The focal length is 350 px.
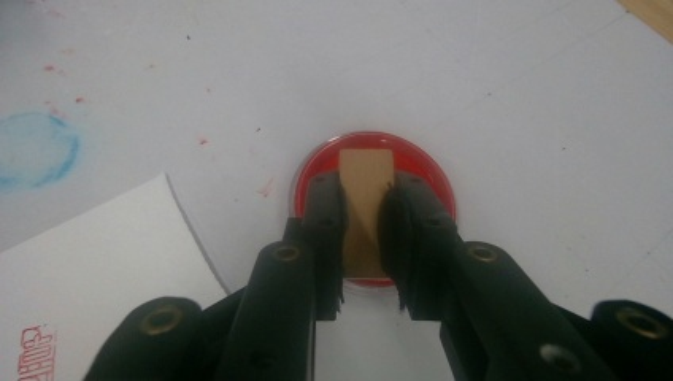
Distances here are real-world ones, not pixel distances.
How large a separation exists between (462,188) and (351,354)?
0.332ft

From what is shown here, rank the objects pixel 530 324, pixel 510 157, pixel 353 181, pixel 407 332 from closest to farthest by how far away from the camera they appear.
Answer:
pixel 530 324 → pixel 353 181 → pixel 407 332 → pixel 510 157

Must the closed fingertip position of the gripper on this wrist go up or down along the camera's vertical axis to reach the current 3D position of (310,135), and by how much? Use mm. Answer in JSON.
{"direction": "up", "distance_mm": 36}

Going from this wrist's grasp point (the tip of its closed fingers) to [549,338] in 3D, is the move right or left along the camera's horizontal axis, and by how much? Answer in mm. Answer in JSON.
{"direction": "right", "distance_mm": 23}

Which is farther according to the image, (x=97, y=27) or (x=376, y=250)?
(x=97, y=27)

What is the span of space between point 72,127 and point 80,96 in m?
0.020

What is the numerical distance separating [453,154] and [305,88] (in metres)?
0.092

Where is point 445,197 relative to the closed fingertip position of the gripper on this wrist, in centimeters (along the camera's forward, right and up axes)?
(5.2, 4.3, 0.3)

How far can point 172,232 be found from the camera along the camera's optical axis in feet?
0.524

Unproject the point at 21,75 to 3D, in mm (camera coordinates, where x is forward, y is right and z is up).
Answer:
(186, -171, 62)

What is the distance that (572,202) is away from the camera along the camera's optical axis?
0.188m

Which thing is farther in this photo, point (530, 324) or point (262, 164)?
point (262, 164)

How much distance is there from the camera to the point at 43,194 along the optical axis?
6.39 inches

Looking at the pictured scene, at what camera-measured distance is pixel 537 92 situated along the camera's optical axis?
0.217 m

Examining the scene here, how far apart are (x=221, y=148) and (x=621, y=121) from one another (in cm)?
24.2

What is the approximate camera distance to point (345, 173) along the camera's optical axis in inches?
4.03

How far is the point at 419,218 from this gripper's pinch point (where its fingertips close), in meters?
0.033

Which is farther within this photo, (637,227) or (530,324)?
(637,227)

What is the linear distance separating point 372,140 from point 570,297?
123 millimetres

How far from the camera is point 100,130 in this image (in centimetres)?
17.8

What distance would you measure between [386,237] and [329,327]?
7.5 cm

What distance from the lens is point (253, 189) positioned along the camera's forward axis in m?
0.173

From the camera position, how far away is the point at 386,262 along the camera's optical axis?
9.5 centimetres

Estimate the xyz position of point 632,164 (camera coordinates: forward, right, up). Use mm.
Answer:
(202, 175, 15)

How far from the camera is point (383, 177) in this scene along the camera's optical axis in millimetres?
103

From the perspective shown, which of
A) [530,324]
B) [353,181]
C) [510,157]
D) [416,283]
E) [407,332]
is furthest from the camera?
[510,157]

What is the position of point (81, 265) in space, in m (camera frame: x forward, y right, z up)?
(0.151, -0.112, -0.033)
